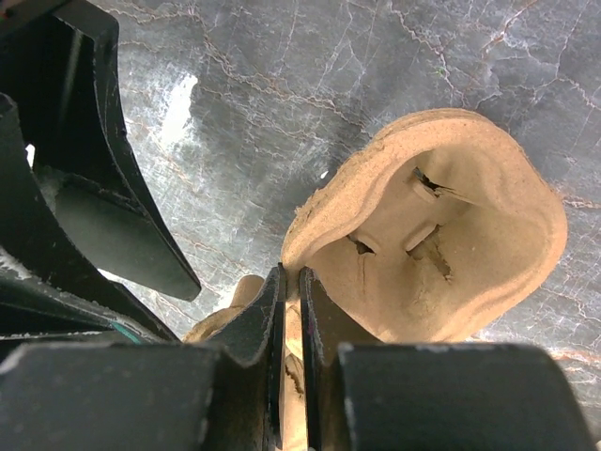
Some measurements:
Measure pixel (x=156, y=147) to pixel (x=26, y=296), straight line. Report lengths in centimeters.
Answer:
About 13.5 cm
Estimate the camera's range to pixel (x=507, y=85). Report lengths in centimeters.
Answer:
About 17.1 cm
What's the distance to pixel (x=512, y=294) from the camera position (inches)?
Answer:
About 5.9 in
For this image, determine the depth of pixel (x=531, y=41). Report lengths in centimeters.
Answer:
About 16.1 cm
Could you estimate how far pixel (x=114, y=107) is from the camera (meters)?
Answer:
About 0.125 m
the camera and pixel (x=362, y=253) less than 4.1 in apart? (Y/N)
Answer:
N
